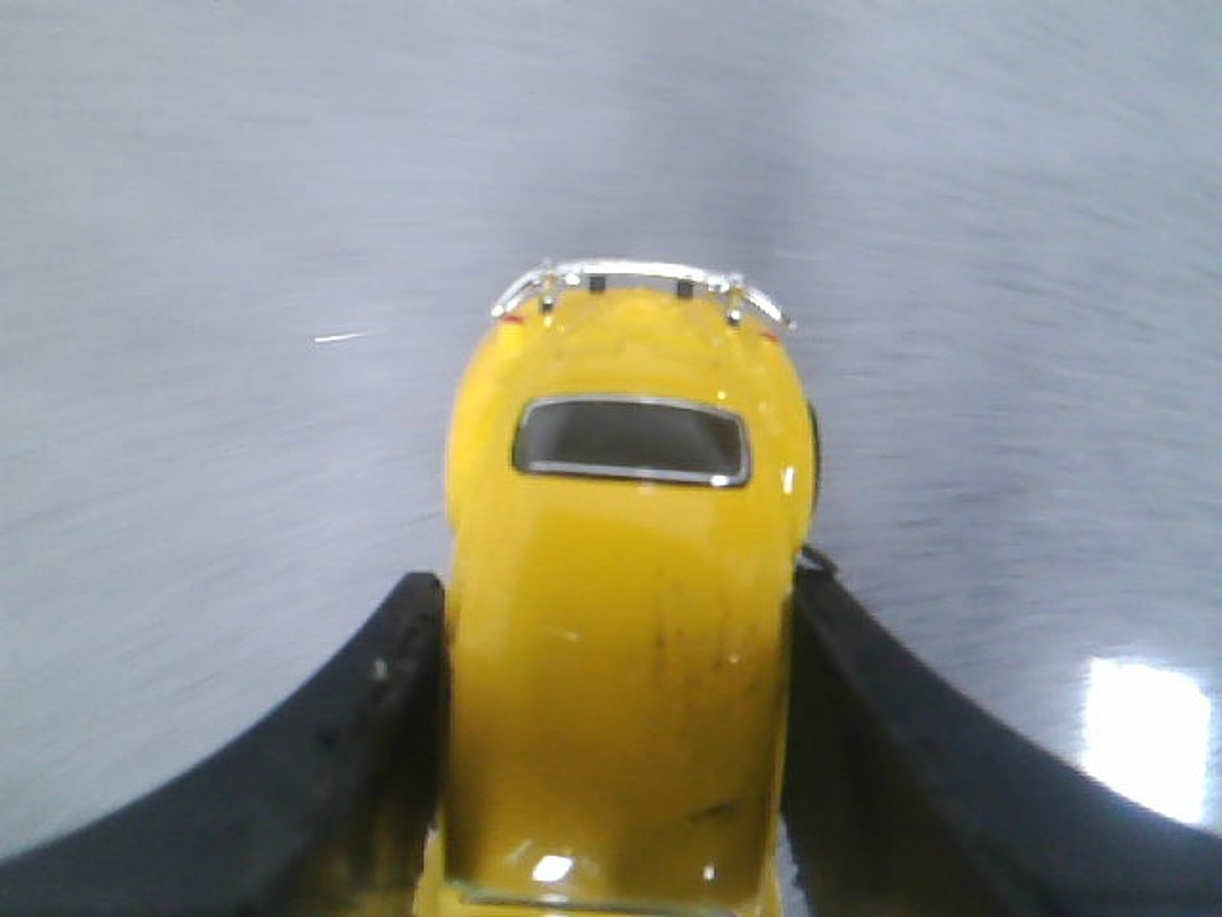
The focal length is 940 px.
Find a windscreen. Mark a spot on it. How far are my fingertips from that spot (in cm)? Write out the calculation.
Where the fingertips would meet: at (609, 688), depth ≈ 11.6 cm
Windscreen: at (592, 434), depth ≈ 11.6 cm
Ahead = object depth - fingertip depth = 11.6 - 11.6 = 0.0 cm
Right of the fingertips ≈ -0.2 cm
Down from the fingertips ≈ -3.1 cm
Straight-line distance = √(ahead² + right² + down²) = √(0.0² + (-0.2)² + (-3.1)²) = 3.1 cm
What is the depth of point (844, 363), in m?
0.273
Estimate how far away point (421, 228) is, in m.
0.320
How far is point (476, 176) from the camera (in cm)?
31.7
